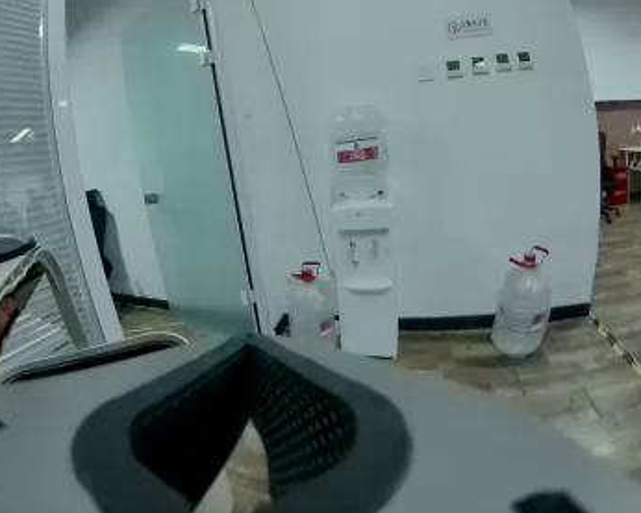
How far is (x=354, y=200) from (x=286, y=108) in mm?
659

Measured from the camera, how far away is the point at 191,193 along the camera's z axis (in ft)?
4.878

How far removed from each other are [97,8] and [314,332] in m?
2.942

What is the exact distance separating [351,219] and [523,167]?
93.3 centimetres

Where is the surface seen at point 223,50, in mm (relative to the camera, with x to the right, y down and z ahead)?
(-484, -1076, 1157)

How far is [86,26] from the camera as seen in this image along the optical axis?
1.322 meters

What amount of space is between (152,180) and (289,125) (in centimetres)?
98.6

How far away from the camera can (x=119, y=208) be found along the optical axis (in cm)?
188.0

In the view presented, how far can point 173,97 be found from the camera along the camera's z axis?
1.293 metres

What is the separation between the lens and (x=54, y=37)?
366 mm

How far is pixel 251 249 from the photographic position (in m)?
1.484

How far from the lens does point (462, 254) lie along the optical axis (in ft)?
4.884

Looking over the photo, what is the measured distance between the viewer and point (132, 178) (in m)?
1.730

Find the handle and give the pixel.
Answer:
(4,295)

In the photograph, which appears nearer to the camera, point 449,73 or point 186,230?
point 449,73

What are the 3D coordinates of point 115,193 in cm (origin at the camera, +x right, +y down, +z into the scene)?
(-163.9, -45.8, 183.9)

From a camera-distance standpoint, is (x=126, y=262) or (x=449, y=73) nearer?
(x=449, y=73)
